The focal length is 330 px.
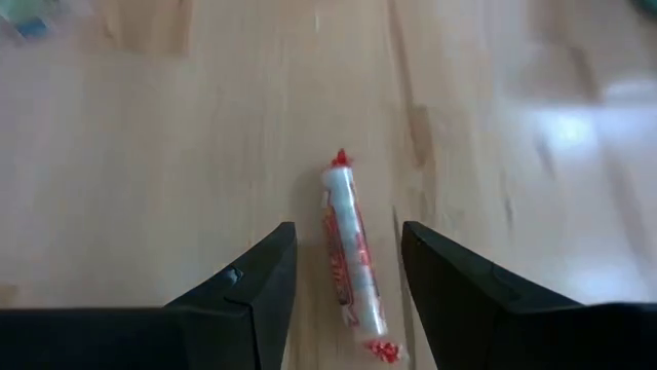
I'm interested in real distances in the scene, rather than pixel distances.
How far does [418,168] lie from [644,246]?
0.387 feet

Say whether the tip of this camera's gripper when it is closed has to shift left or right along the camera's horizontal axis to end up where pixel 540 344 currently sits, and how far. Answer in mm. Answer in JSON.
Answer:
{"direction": "right", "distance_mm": 22}

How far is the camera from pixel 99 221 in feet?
0.380

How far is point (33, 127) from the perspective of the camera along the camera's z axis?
121mm

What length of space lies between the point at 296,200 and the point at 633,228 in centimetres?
16.4

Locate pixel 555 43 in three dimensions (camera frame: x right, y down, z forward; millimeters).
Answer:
(132, -80, 191)

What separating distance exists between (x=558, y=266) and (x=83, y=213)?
0.192 meters

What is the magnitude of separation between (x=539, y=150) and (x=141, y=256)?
181 mm

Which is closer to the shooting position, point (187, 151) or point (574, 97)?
point (187, 151)

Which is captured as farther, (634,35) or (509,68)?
(634,35)

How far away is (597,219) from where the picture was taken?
0.158 meters

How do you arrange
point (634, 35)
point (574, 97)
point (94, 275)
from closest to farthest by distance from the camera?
point (94, 275) → point (574, 97) → point (634, 35)

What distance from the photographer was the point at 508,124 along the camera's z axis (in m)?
0.165

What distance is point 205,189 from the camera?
127 millimetres

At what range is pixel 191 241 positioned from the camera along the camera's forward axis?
0.393 ft

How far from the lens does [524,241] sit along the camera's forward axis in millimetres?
147

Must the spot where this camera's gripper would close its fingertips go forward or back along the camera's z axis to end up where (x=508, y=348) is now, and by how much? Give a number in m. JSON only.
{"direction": "back", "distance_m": 0.051}

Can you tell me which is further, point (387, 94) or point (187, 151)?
point (387, 94)

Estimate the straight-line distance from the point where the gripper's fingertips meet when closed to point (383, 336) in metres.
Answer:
0.041

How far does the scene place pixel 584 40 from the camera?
19.7 cm

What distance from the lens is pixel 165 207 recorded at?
0.399ft

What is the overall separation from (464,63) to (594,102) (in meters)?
0.079

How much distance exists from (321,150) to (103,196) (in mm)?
83

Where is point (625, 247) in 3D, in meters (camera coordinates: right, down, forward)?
(0.141, 0.031, 0.156)

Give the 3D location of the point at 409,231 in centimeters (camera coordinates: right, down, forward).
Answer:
(2.5, 1.5, 10.1)

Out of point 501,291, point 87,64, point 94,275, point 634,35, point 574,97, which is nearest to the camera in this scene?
point 501,291

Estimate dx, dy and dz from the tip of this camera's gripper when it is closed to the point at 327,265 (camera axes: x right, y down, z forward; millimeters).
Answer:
(-10, 13, 17)
